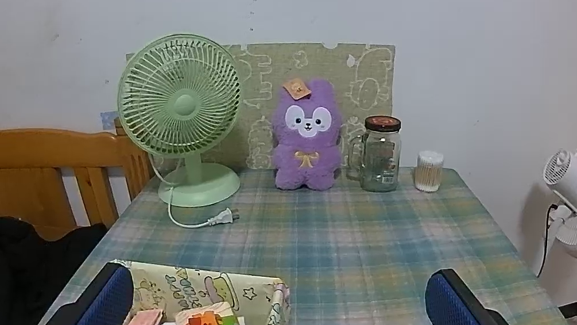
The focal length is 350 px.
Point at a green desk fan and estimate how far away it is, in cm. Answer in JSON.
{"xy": [179, 96], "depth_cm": 53.9}
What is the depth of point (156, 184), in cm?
75.4
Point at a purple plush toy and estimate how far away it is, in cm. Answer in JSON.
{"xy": [306, 125], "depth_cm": 68.4}
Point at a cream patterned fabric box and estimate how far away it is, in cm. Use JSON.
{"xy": [173, 289], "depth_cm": 35.0}
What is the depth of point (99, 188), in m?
0.841
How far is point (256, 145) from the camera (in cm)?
79.7
